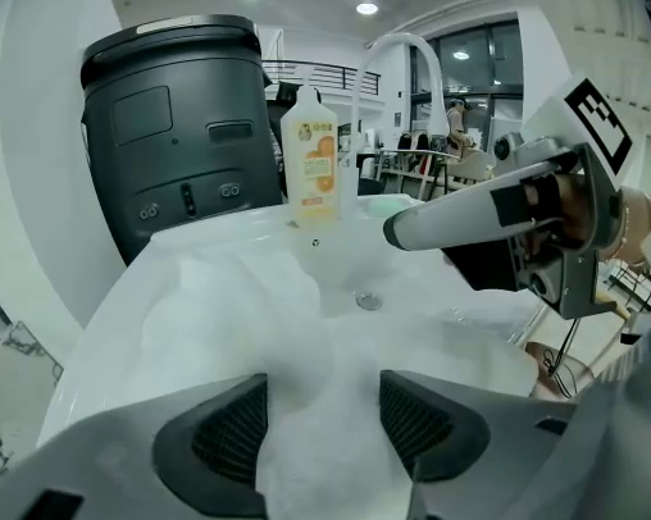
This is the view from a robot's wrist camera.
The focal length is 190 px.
**in the picture how much farther away the spot at pixel (479, 155) is than the spot at pixel (200, 229)
A. 2.25 m
B. 1.05 m
C. 0.49 m**
B

**Using depth, how far is the spot at pixel (449, 177) from the spot at pixel (395, 181)?
A. 1.85 m
B. 1.02 m
C. 0.56 m**
A

**Along the viewing direction, how far away is the spot at pixel (449, 177)?
A. 0.29 m
B. 0.92 m
C. 0.51 m
D. 1.63 m**
D

